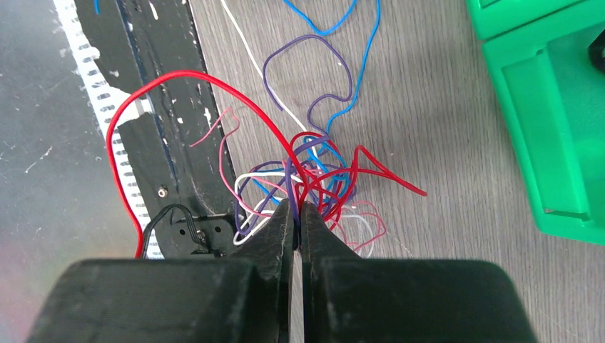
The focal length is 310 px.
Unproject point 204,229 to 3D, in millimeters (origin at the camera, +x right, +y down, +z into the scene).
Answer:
(-95, 54, 292)

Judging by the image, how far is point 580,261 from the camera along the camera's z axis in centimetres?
21.8

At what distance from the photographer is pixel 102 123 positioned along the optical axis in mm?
292

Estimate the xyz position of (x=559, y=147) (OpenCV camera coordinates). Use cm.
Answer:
(13.4, -1.3, 16.0)

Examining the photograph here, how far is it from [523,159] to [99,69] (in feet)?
1.11

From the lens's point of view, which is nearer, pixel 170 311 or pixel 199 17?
pixel 170 311

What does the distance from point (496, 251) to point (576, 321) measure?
0.263 ft

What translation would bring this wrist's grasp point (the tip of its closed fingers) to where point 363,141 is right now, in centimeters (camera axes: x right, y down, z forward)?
(4.8, -4.1, 8.5)

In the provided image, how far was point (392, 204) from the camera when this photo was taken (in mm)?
243

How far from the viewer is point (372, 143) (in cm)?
23.3

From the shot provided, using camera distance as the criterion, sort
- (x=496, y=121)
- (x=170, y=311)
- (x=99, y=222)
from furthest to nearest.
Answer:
(x=99, y=222), (x=496, y=121), (x=170, y=311)

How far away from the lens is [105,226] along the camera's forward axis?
1.091 ft

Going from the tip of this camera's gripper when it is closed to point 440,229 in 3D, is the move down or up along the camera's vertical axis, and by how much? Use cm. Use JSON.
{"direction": "down", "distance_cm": 2.7}

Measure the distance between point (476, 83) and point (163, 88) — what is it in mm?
247

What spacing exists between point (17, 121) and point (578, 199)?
0.48 metres

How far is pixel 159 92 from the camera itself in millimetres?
268

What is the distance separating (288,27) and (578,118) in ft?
0.65

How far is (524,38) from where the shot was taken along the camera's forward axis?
148 millimetres

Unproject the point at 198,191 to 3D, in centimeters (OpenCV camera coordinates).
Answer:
(-9.9, 1.8, 28.8)

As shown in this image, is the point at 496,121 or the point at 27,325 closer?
the point at 496,121

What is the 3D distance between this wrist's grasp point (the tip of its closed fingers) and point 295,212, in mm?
26

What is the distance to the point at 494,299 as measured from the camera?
0.104 ft

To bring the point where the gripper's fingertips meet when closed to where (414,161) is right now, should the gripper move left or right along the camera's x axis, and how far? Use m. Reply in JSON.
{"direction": "right", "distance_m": 0.085}

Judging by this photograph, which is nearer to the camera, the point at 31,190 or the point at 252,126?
the point at 252,126

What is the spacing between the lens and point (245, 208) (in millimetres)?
268

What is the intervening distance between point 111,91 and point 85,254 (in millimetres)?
200

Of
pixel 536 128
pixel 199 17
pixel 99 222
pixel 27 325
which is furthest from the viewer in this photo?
pixel 27 325
